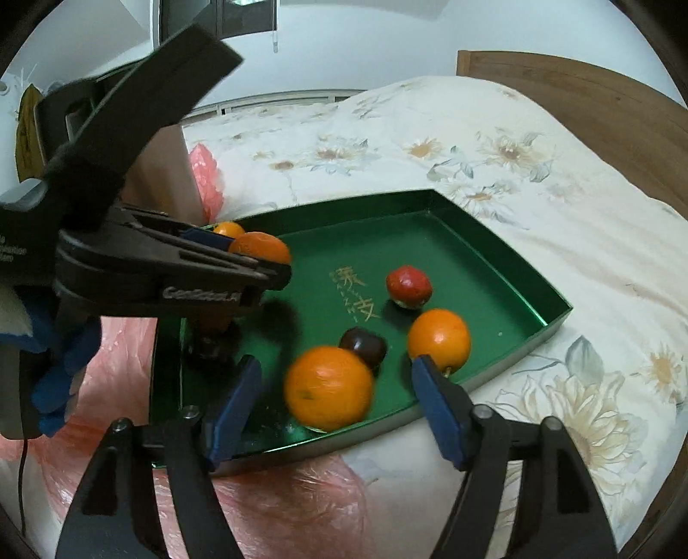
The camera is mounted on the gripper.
Operator: distance camera the point at 421,422
A. 28.9 cm B. 13.3 cm
Robot: B.
Operator: Find the distance between the point at 222,295 and the camera.
A. 8.7 cm B. 18.1 cm
Robot: A.
Operator: Let me know the depth of the point at 272,465.
A. 11.0 cm B. 18.4 cm C. 3.9 cm D. 6.6 cm
Robot: A.
Operator: How far is the point at 343,514 located from the point at 272,465?
A. 4.4 cm B. 2.5 cm
Robot: A.
